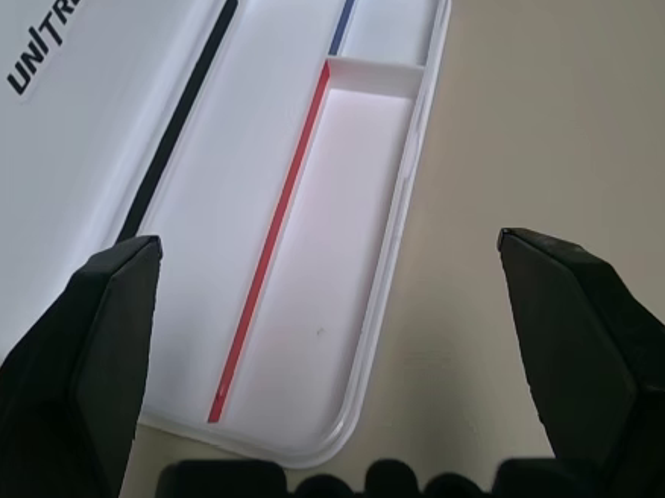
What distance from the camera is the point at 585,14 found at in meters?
0.241

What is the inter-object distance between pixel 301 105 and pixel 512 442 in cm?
13.2

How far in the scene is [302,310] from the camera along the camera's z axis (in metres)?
0.186

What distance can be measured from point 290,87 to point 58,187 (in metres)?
0.093

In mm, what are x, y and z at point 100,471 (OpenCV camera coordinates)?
(-34, 32, 85)

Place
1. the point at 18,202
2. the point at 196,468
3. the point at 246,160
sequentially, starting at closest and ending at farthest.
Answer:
1. the point at 196,468
2. the point at 18,202
3. the point at 246,160

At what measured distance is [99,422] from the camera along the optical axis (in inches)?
3.33

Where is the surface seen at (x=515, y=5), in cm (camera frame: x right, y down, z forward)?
(7.3, -9.9, 24.5)

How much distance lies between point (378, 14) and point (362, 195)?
0.278 ft

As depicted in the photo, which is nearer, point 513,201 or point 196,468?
point 196,468

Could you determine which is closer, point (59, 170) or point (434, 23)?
point (59, 170)

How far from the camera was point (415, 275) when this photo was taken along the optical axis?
0.631ft

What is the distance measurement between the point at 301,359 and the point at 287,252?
0.035m

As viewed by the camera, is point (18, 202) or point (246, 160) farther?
point (246, 160)

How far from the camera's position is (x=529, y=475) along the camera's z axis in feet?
0.219

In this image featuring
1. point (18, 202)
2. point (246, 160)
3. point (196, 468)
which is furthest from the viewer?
point (246, 160)

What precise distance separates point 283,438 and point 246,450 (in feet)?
0.035

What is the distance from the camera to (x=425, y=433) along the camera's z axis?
17.0 cm

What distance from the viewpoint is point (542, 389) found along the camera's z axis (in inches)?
4.23

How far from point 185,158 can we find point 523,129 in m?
0.120

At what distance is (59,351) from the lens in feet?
0.269

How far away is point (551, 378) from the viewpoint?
10.4 centimetres

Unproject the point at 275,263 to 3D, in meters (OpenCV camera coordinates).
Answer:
(-0.019, 0.005, 0.193)
